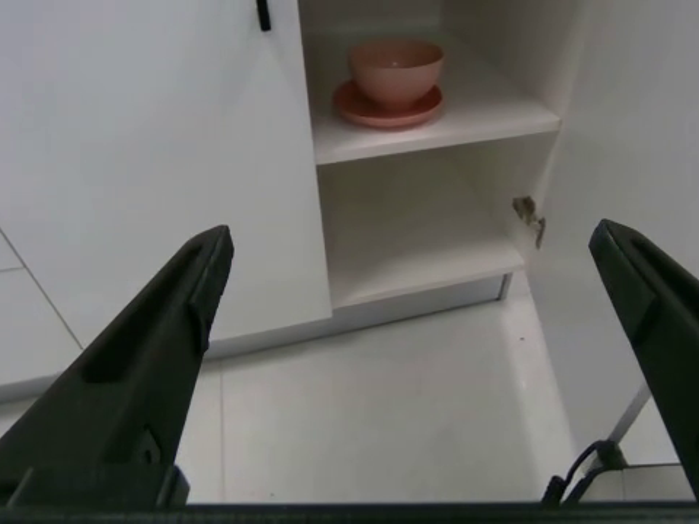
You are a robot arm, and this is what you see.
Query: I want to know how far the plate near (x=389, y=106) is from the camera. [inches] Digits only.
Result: 27.4
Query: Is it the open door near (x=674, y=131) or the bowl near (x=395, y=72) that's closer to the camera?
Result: open door
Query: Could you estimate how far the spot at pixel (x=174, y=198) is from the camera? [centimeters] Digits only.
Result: 61.3
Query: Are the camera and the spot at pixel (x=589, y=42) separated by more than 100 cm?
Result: Nope
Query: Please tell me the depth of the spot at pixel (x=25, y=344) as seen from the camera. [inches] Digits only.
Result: 28.2
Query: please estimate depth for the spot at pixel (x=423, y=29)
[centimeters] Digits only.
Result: 100.9
